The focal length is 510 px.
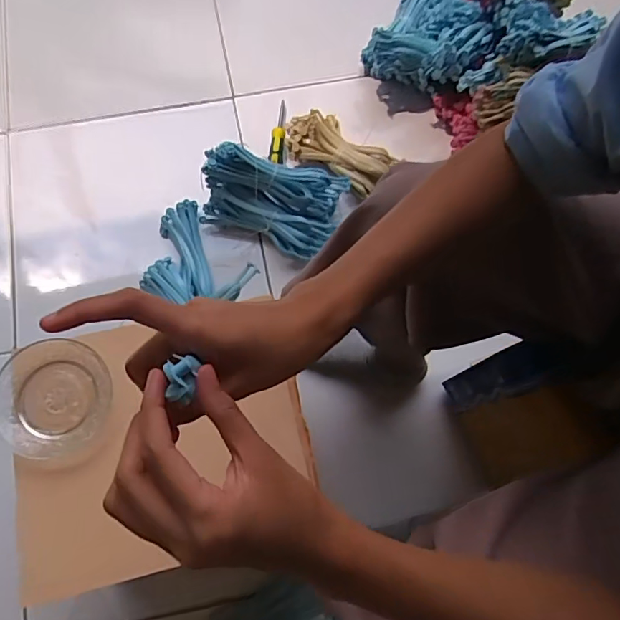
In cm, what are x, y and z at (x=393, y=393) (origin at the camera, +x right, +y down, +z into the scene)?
(11.7, 11.8, 73.8)

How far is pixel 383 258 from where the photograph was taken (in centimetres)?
32.9

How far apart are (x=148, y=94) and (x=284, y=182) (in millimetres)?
1499

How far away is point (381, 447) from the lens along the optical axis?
0.74 metres

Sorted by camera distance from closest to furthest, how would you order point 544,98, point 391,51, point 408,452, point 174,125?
point 544,98 < point 408,452 < point 391,51 < point 174,125

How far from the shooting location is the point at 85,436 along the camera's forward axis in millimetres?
481

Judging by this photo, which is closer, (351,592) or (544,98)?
(351,592)

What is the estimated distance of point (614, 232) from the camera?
42.5 centimetres

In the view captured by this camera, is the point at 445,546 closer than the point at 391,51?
Yes

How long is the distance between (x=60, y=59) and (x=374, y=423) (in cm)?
169.7

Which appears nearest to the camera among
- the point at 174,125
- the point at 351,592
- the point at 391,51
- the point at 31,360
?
the point at 351,592

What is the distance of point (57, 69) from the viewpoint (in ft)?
5.72

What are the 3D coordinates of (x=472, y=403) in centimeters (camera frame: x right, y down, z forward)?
(20.6, 11.9, 66.9)

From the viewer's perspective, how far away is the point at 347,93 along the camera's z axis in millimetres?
925

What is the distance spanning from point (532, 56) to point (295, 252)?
42.1cm

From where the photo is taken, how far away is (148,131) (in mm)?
913

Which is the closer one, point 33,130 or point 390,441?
point 390,441

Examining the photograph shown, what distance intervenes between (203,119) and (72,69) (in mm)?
1177

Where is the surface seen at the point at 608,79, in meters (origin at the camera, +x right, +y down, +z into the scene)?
(0.154, -0.119, 0.277)

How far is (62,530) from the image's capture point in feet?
1.52

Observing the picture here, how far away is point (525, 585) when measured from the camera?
29.7 centimetres

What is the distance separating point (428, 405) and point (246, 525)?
1.833 ft

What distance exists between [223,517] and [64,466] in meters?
0.32
